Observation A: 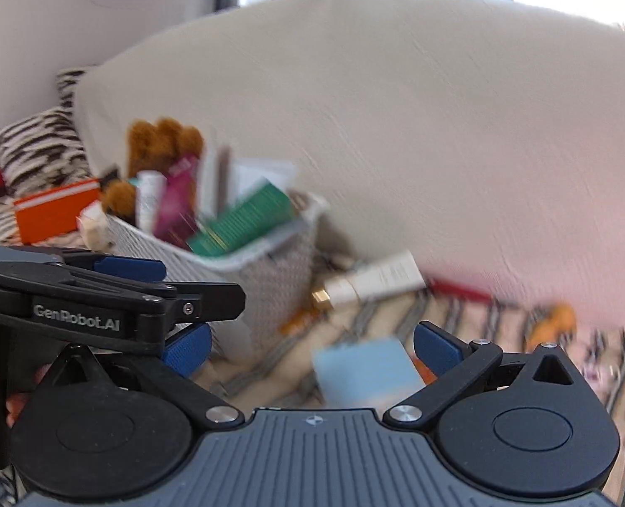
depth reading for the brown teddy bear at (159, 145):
39.4 cm
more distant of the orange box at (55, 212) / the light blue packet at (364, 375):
the orange box
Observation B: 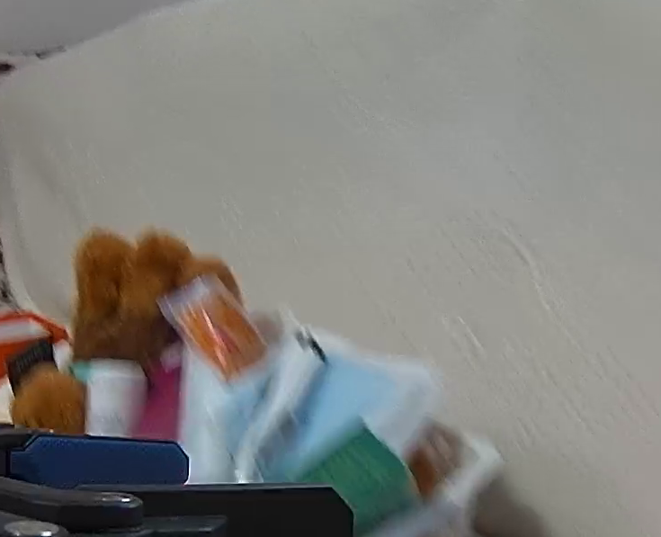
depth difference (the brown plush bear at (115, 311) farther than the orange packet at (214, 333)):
7.9 cm
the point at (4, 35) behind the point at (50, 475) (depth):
148.5 cm
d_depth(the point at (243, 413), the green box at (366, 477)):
4.6 cm
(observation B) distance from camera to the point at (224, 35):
78.7 cm
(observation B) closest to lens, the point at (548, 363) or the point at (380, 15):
the point at (548, 363)
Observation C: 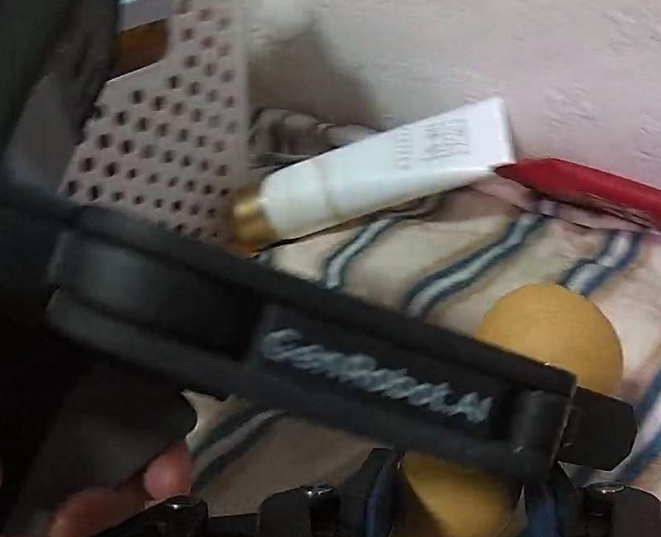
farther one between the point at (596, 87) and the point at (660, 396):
the point at (596, 87)
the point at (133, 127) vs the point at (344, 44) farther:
the point at (344, 44)
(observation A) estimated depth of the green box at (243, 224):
30.5 cm
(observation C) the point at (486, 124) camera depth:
31.3 cm
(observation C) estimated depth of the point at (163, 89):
32.4 cm
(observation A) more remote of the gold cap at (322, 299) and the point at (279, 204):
the gold cap at (322, 299)
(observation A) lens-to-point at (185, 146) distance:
40.7 cm
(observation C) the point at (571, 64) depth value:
29.6 cm
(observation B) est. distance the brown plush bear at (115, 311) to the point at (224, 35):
44.9 cm
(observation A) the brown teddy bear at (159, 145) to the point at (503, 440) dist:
47.7 cm
